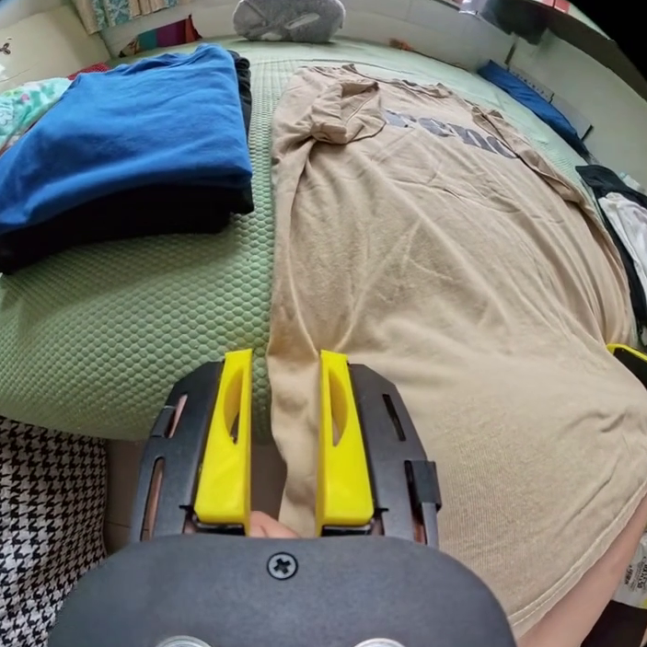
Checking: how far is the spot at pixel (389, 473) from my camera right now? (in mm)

69 millimeters

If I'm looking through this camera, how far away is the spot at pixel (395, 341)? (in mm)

186 millimeters

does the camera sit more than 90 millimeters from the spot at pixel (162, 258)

Yes

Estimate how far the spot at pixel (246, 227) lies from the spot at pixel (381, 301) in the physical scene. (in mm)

131 millimeters

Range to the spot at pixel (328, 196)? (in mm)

236 millimeters

